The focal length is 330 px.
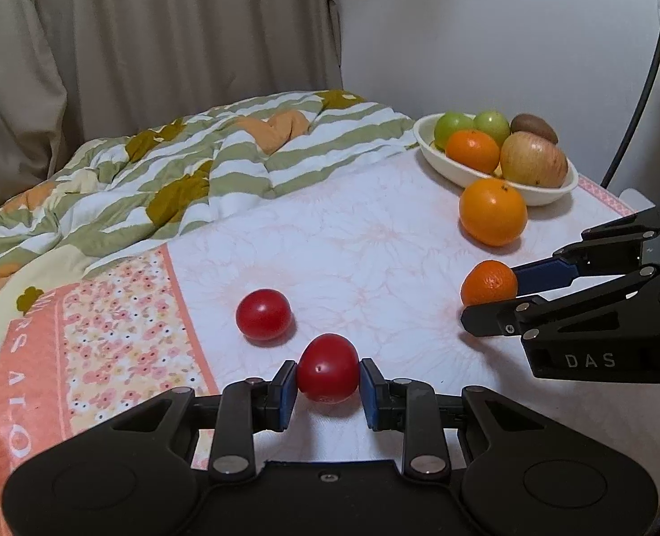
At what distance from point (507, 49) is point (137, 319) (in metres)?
1.012

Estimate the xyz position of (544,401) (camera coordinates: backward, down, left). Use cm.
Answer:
(-15.9, 7.7, -12.9)

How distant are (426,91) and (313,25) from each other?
62.3cm

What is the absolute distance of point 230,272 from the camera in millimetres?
244

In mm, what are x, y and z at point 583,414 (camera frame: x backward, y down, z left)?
(-148, 87, -158)

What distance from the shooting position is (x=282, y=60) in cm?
128.8

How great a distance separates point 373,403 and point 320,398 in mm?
37

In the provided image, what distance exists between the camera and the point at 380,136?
2.750ft

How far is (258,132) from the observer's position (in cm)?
81.1

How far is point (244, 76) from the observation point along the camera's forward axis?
124.0 cm

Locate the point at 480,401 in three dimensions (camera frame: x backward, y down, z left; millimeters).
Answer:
(-87, 39, -45)

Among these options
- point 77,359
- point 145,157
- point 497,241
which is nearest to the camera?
point 77,359

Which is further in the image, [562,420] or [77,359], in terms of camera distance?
[77,359]

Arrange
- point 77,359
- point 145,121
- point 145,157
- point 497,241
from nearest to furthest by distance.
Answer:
point 77,359 < point 497,241 < point 145,157 < point 145,121

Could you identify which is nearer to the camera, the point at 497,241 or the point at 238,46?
the point at 497,241

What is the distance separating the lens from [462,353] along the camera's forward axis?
18.9 cm

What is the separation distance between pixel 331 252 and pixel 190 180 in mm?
540

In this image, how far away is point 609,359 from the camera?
8.1cm

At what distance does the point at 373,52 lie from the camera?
1.098 metres

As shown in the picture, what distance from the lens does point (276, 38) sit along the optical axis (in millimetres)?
1200

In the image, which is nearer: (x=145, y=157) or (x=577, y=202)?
(x=577, y=202)

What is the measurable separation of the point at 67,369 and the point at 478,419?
255 mm

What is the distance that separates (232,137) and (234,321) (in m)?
0.678
